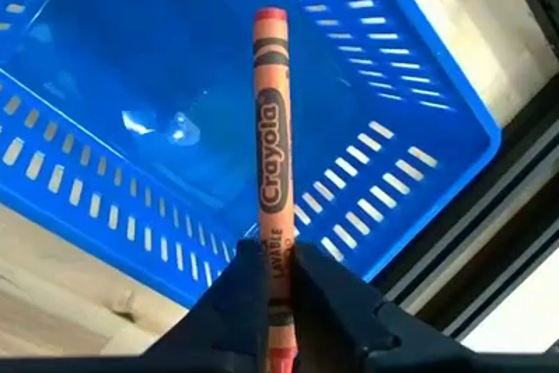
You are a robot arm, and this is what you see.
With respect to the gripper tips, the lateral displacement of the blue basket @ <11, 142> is 78mm left.
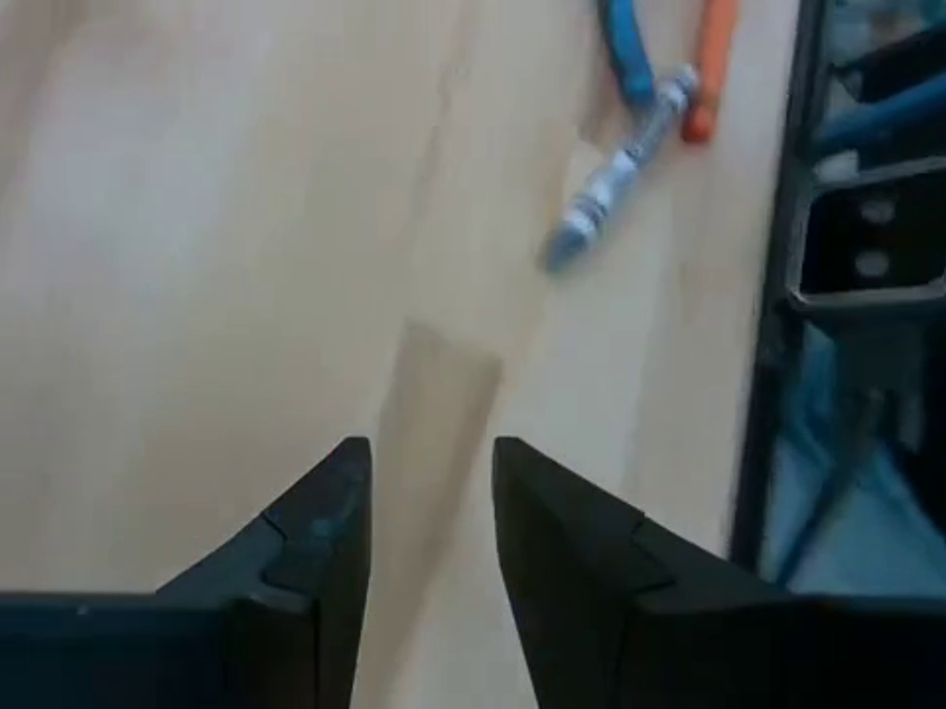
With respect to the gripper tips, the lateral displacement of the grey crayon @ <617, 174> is 56mm right.
